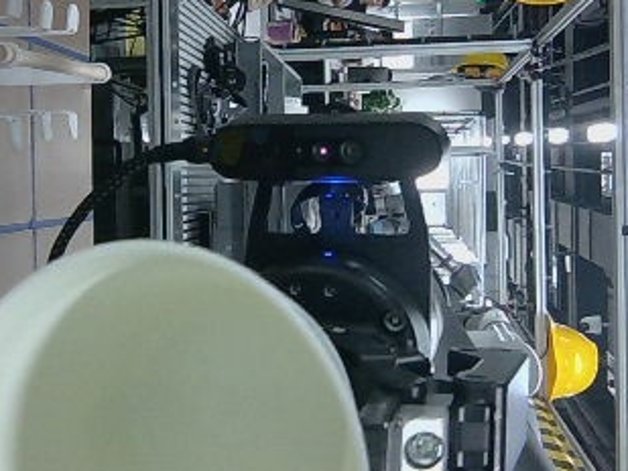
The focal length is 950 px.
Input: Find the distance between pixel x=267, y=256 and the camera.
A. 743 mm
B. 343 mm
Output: B.
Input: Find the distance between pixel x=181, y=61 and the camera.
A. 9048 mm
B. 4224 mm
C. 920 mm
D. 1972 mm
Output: D.
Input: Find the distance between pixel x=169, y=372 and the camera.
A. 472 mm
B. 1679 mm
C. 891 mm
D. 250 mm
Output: D.
